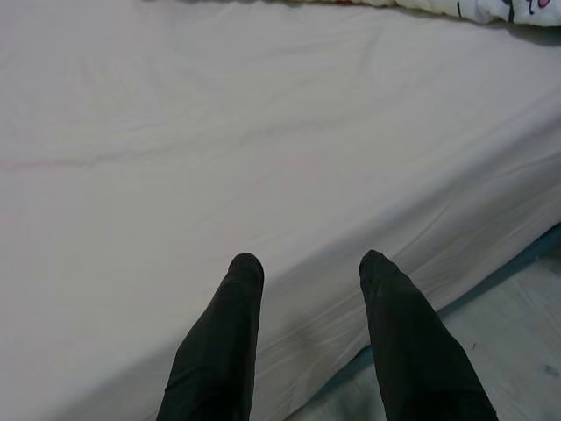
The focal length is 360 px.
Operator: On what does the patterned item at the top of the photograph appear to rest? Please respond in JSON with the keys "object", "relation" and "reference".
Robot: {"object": "patterned cloth item", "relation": "on", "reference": "white sheet"}
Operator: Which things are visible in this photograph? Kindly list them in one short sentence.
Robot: The photograph shows a white sheet, part of a patterned cloth item, two black gripper fingers, a teal strip beneath the sheet's edge, and a greyish floor-like surface.
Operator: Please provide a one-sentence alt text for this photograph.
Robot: Two dark gripper fingers extend over a plain white sheet, with a patterned cloth item at the top edge.
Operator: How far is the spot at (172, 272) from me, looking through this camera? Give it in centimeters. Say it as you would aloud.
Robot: Twenty-four centimetres
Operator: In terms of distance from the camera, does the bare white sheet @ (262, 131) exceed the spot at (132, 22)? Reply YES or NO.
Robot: NO
